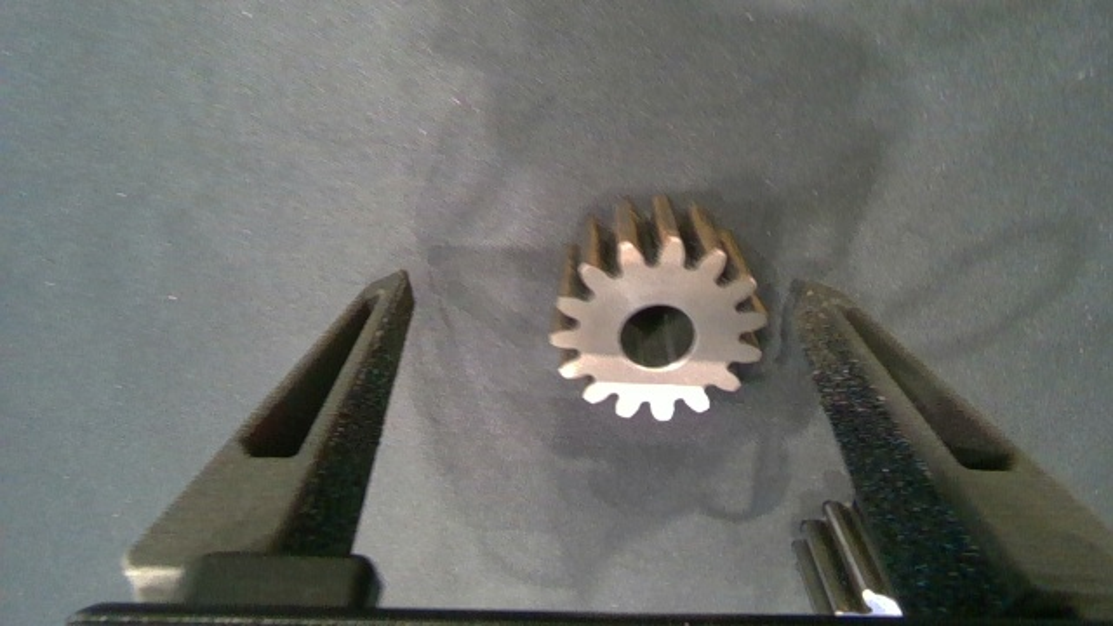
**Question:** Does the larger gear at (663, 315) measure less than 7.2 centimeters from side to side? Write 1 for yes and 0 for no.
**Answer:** 1

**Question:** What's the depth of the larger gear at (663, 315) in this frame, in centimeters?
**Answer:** It's about 12.1 centimeters away.

